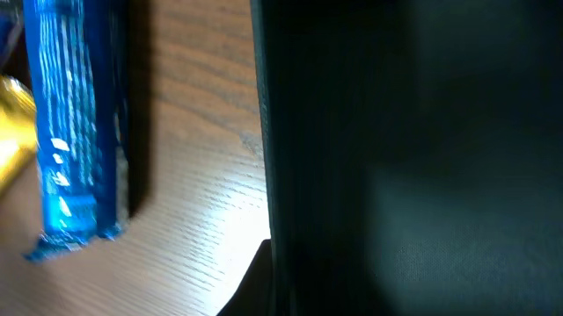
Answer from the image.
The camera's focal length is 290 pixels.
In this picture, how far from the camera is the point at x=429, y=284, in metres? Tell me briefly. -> The point at x=429, y=284 is at a depth of 0.146m.
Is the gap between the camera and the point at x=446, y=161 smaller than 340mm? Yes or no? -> yes
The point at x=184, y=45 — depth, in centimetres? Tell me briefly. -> Measured from the camera, the point at x=184, y=45 is 16.6cm away.
